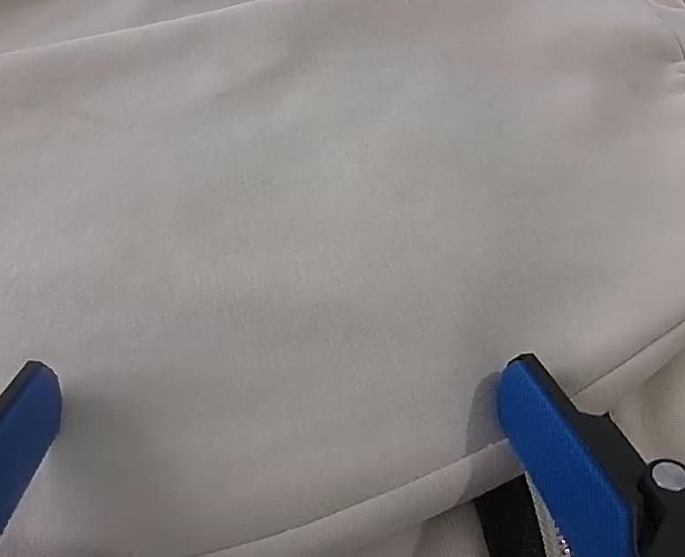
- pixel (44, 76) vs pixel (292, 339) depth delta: 32mm
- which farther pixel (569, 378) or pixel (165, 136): pixel (165, 136)
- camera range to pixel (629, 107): 165mm
